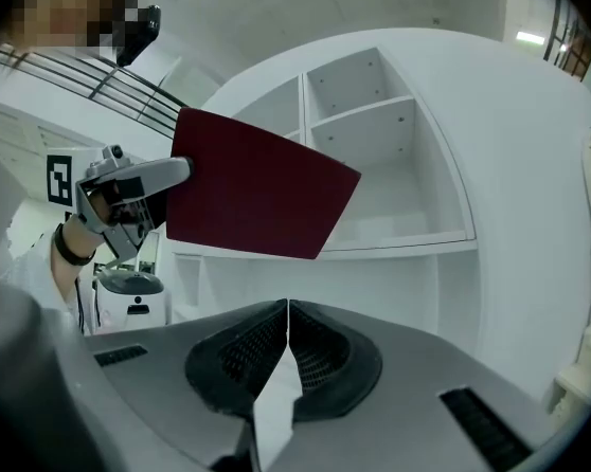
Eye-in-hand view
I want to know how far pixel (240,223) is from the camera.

I'd say 0.185 m.

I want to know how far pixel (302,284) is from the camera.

I'd say 0.566 m.

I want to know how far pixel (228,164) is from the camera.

I'd say 0.143 m.

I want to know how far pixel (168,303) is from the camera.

I'd say 1.071 m.

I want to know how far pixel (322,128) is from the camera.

I'd say 0.348 m.

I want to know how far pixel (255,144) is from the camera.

I'd say 0.139 m.

